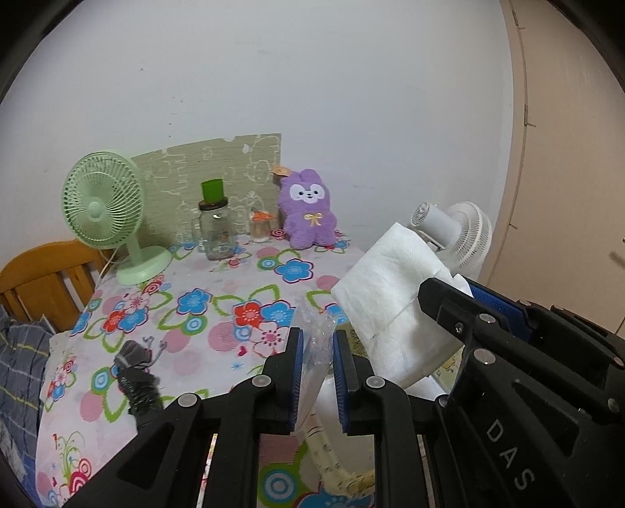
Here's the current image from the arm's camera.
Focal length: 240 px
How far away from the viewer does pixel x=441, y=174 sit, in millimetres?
Around 761 millimetres.

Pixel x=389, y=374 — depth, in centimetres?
Around 13 centimetres.

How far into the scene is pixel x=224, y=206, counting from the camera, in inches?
Around 20 inches.

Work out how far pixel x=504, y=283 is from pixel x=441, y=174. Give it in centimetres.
Around 66 centimetres.

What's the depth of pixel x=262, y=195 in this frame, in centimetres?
Around 64 centimetres.

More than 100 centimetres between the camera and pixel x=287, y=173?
No.

